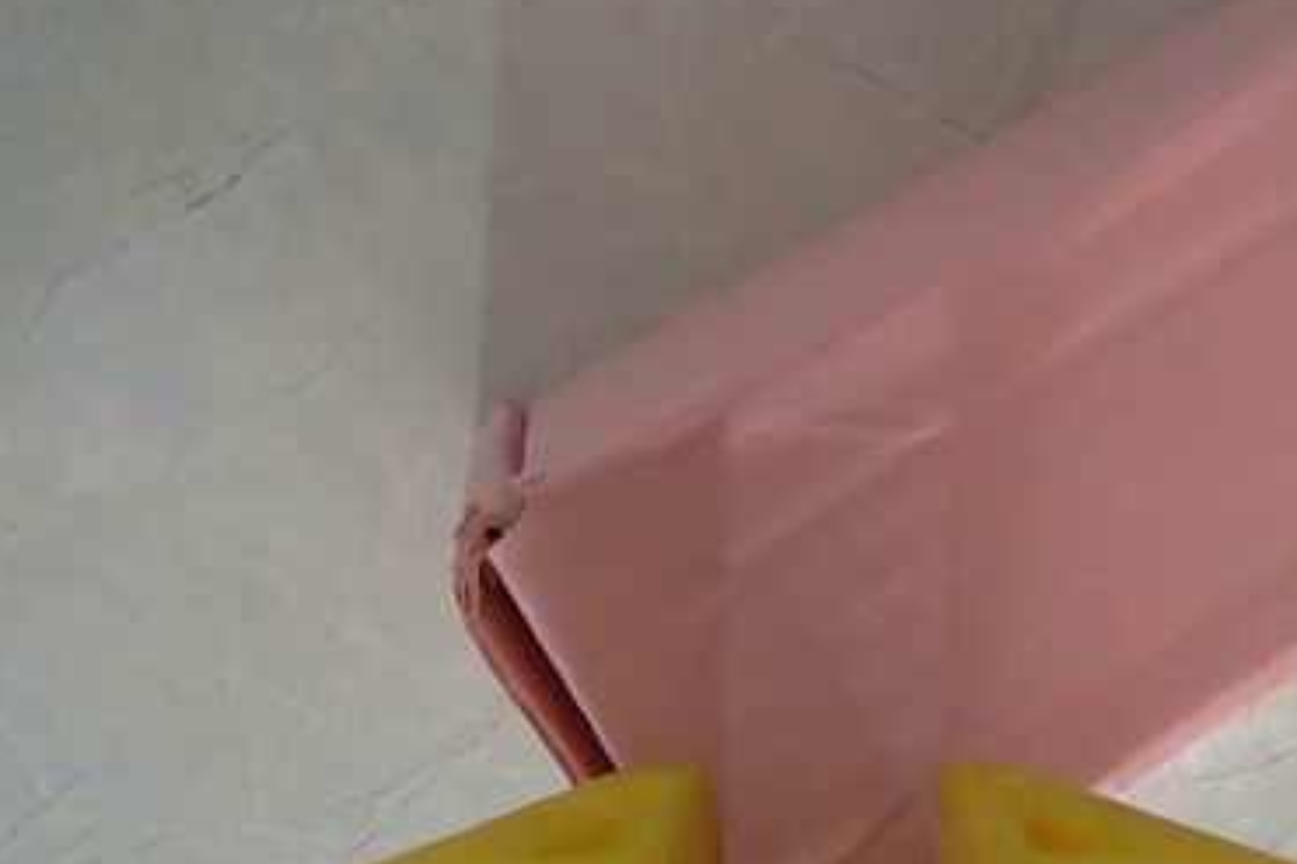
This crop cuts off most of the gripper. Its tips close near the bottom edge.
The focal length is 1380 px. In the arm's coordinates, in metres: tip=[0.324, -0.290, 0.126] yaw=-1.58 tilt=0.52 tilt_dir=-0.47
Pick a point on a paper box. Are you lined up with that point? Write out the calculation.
Paper box: pixel (1288, 281)
Going straight down, the gripper lands at: (819, 838)
Gap right in the picture ~ 0.036 m
Gap up in the picture ~ 0.038 m
Picture right, in the arm's axes = (cos(yaw), sin(yaw)) = (cos(-1.58), sin(-1.58)) = (-0.009, -1.000)
Picture up, in the arm's axes = (-sin(yaw), cos(yaw)) = (1.000, -0.009)
Move = gap right * picture right + gap up * picture up = 0.036 * (-0.009, -1.000) + 0.038 * (1.000, -0.009) = (0.038, -0.036) m
Goal = tip + move = (0.324, -0.290) + (0.038, -0.036) = (0.362, -0.326) m
Distance to move = sqrt(0.038**2 + (-0.036)**2) = 0.052 m
Lined up (within 0.02 m)? 0.052 >= 0.02, so no
